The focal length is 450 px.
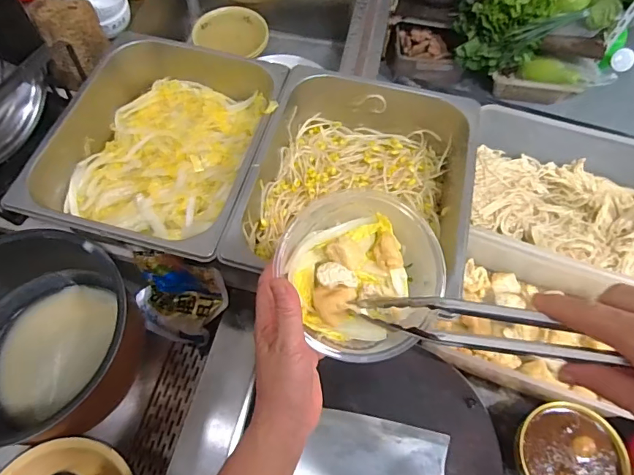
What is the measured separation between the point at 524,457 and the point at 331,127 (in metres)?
0.491

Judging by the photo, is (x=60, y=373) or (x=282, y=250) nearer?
(x=282, y=250)

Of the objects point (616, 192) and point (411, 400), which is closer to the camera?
point (411, 400)

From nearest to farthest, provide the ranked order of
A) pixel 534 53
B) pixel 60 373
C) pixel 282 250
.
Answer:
pixel 282 250
pixel 60 373
pixel 534 53

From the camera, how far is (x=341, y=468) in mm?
459

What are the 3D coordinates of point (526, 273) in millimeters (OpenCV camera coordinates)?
(275, 48, 604)

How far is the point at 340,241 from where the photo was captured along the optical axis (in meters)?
0.401

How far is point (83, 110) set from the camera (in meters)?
0.606

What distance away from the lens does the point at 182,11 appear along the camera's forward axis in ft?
3.396

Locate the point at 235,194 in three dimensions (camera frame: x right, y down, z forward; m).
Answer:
(-0.098, -0.052, 0.533)

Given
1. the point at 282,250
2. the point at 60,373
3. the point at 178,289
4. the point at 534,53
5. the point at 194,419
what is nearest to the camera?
the point at 282,250

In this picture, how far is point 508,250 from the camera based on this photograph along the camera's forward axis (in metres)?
0.604

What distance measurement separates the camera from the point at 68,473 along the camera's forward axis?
1.675ft

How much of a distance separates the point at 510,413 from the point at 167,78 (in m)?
0.664

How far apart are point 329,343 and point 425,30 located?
179.6 centimetres

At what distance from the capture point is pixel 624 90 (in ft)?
6.883

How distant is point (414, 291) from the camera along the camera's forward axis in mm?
417

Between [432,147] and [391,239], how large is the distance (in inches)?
12.61

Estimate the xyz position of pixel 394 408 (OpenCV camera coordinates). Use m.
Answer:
(0.085, 0.189, 0.499)

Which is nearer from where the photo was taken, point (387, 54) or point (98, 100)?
point (98, 100)

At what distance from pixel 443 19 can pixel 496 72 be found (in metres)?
0.293

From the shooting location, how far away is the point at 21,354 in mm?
596

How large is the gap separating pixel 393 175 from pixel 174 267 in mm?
317
